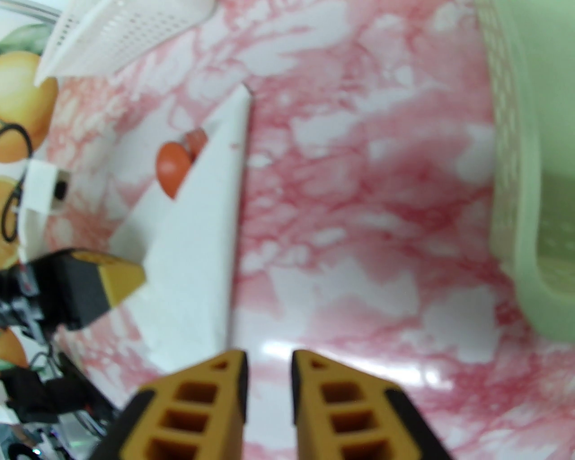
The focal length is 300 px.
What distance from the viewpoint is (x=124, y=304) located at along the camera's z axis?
25.9cm

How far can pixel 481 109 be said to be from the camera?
113 millimetres

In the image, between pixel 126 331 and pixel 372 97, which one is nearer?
pixel 372 97

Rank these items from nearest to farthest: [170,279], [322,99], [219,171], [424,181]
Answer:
[424,181]
[322,99]
[219,171]
[170,279]

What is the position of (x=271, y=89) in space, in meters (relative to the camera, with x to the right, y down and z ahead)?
(0.001, -0.082, 0.181)

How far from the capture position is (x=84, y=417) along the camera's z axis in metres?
0.360

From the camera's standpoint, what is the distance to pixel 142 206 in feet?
0.804

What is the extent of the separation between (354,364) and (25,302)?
22.8 centimetres

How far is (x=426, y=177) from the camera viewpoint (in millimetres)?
130

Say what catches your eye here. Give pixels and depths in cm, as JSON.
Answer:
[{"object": "napkin", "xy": [198, 252], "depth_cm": 19.9}]

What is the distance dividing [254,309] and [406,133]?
13.3 cm

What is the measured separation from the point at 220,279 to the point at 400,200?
0.384ft

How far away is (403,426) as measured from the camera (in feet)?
0.145

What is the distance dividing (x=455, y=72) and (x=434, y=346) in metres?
0.142

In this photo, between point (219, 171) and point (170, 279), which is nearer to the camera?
point (219, 171)

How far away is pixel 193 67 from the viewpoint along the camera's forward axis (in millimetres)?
226

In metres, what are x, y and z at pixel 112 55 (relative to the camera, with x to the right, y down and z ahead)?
(-0.169, -0.173, 0.248)

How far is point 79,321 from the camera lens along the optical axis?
18.8 cm
